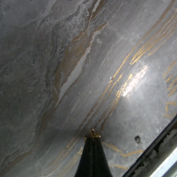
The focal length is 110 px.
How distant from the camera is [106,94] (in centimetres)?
9.5

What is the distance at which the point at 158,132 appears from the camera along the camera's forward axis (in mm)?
99

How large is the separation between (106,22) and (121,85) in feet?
0.164

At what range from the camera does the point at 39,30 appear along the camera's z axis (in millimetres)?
89

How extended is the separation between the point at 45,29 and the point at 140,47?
0.079 m

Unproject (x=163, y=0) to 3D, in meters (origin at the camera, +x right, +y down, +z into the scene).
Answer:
(0.058, -0.064, 0.077)

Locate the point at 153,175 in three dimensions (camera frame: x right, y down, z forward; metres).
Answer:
(0.065, 0.081, 0.107)

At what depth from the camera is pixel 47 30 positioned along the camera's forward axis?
0.290ft

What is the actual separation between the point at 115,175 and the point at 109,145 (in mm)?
33

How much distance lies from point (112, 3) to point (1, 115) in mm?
135

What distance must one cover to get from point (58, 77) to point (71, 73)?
0.040 ft

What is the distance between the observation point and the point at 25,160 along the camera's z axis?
0.116 m

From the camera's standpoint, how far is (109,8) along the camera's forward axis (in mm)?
81

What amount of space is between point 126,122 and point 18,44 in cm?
11.4

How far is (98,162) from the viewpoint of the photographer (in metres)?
0.068

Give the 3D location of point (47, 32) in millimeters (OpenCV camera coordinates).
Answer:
(-33, -43, 89)

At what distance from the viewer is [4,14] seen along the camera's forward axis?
3.49 inches

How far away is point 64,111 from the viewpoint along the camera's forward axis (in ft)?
0.334
